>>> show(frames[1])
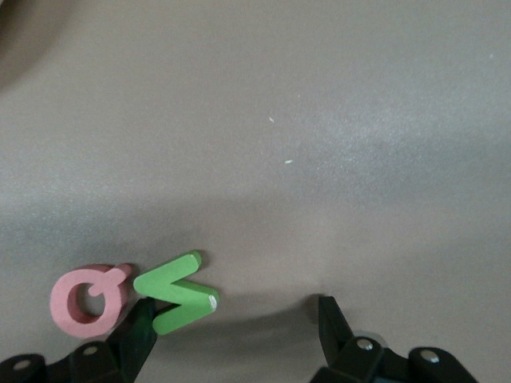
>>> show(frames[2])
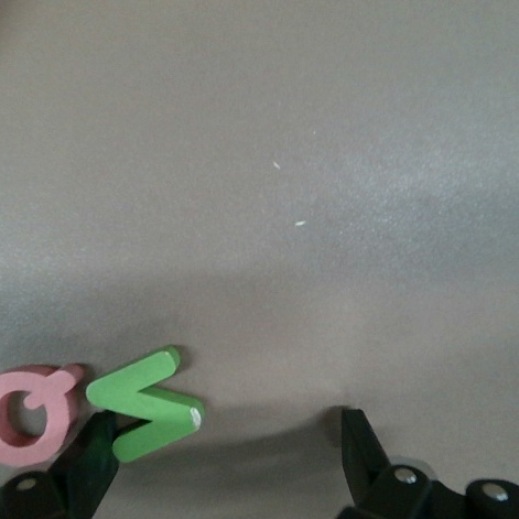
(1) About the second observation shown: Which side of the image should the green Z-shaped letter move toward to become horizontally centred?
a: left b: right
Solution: b: right
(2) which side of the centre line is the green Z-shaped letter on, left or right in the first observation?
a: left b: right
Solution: a: left
